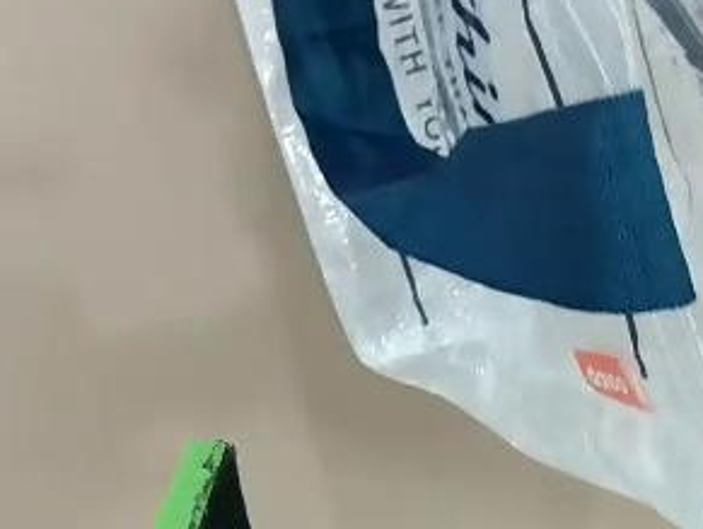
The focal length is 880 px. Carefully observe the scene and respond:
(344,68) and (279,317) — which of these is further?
(279,317)

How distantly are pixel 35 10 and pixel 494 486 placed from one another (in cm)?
31.4

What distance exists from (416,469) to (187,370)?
12.0 centimetres

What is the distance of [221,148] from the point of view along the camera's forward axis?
1.262 ft

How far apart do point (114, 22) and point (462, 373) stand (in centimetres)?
22.1

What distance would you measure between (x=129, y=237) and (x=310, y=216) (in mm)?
82

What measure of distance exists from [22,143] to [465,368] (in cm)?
22.0

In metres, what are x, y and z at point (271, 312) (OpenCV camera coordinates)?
(-0.036, 0.022, 0.394)

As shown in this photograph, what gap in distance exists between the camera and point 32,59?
1.187 feet

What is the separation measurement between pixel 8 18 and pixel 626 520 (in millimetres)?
401

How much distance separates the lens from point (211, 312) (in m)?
0.388

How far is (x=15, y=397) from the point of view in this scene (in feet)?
1.208

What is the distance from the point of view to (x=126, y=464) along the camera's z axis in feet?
1.253

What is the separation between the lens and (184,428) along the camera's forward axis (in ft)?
1.270

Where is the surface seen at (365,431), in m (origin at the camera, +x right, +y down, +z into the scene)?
(0.006, 0.079, 0.408)

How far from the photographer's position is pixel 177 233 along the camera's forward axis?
0.382m

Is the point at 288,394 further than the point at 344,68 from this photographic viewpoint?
Yes

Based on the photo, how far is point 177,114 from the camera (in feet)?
1.243

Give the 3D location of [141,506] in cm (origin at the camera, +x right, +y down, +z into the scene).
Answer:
(-9.8, 11.0, 38.4)

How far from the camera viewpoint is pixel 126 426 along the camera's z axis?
38.1cm
